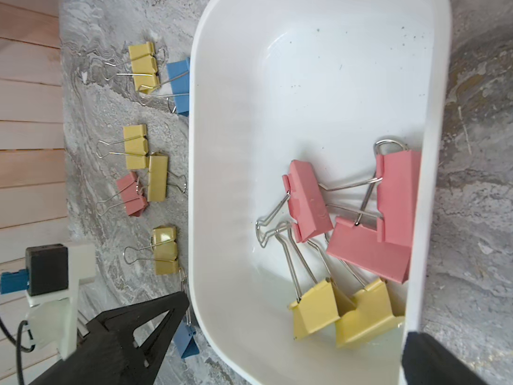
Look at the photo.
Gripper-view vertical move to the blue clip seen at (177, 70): up
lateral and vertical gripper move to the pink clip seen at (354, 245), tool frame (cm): right: 5.8, down: 4.5
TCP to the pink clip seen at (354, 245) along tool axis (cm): 10.1
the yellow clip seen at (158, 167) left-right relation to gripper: left
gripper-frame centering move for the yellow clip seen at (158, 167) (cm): left: 12.0, down: 6.6
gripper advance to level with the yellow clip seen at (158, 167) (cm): 25.3
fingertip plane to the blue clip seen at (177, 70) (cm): 26.0
